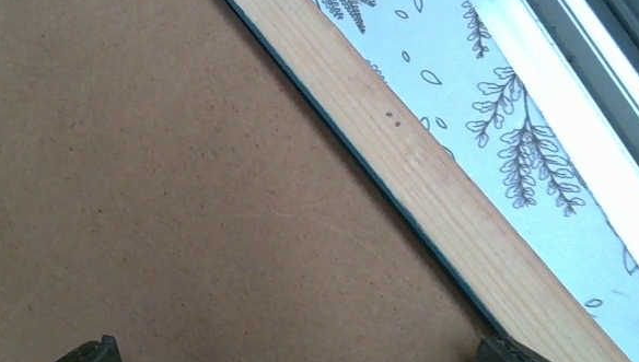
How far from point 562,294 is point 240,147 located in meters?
0.080

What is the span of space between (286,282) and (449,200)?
0.043 metres

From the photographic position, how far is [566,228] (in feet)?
0.377

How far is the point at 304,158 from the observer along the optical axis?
0.119 m

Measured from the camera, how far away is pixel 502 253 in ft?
0.327

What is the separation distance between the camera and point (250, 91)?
12.5 centimetres

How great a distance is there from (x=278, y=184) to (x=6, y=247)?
0.079 m

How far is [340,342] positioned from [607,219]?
0.069 m

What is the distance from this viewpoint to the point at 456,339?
0.105 m

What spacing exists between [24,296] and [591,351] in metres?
0.135

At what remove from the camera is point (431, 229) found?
0.335 feet

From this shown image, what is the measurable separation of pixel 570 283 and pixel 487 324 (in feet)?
0.079

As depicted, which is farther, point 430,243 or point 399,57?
point 399,57

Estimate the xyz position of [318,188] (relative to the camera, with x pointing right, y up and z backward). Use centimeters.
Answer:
(0.0, -0.2, -11.6)

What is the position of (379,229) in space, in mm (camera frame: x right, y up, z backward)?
(14, -11, -112)

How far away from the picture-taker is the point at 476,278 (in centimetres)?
9.9

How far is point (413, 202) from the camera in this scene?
4.08 inches

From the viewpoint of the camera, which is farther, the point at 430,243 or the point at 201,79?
the point at 201,79

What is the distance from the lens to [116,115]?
0.130 metres

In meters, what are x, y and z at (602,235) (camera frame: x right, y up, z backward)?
(0.066, -0.013, -0.114)
